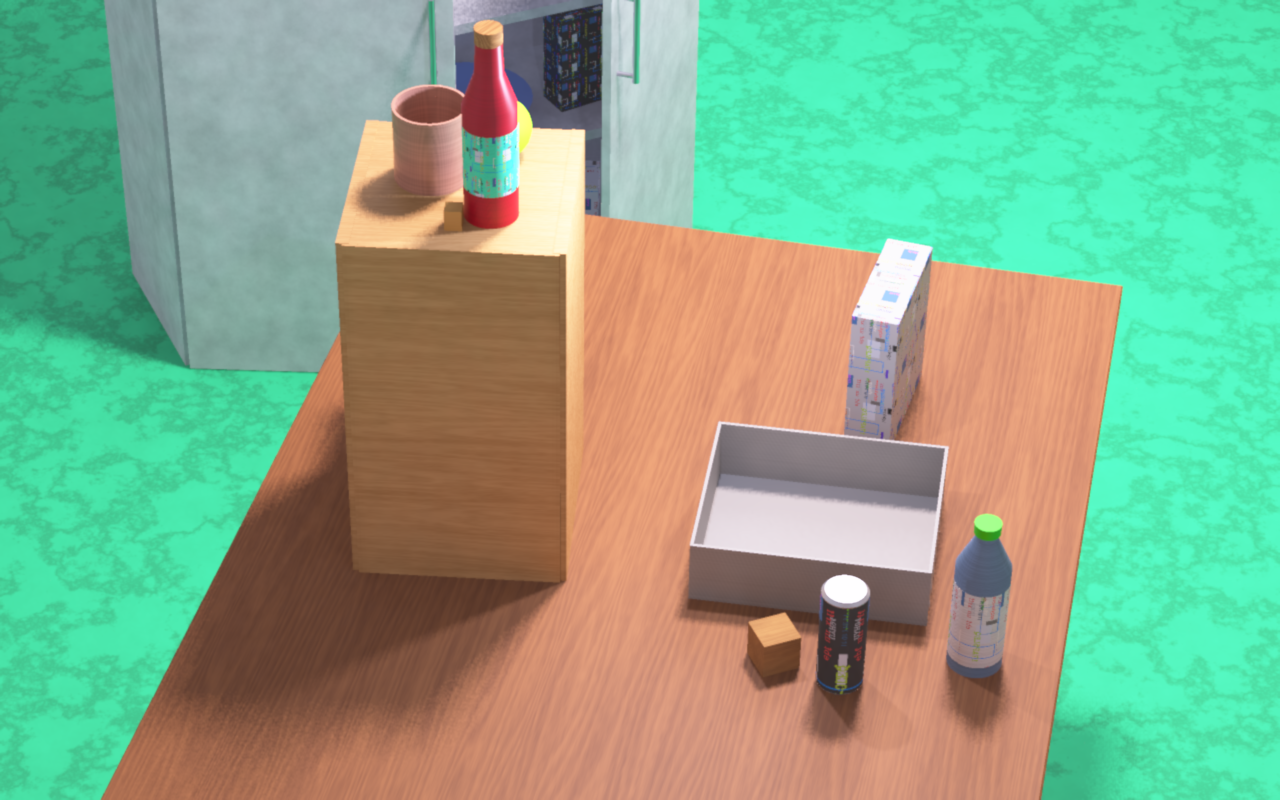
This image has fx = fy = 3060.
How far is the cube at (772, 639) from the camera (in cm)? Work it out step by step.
True size ≈ 6.2 cm
Opposite edges: (767, 617), (780, 671)
Apparent size = √((780 − 767)² + (671 − 617)²) = 56 px
Depth = focal length × true size ÷ apparent size = 3060 × 6.2 ÷ 56 = 338.8 cm
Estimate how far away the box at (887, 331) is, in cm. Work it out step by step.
True size ≈ 24.4 cm
Opposite edges: (878, 438), (896, 240)
Apparent size = √((896 − 878)² + (438 − 240)²) = 199 px
Depth = focal length × true size ÷ apparent size = 3060 × 24.4 ÷ 199 = 375.2 cm
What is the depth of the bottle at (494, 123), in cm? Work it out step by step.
True size ≈ 5.9 cm
Opposite edges: (461, 125), (517, 123)
Apparent size = √((517 − 461)² + (125 − 123)²) = 56 px
Depth = focal length × true size ÷ apparent size = 3060 × 5.9 ÷ 56 = 322.4 cm
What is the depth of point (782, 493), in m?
3.65
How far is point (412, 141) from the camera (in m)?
3.29
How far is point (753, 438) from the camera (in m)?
3.63
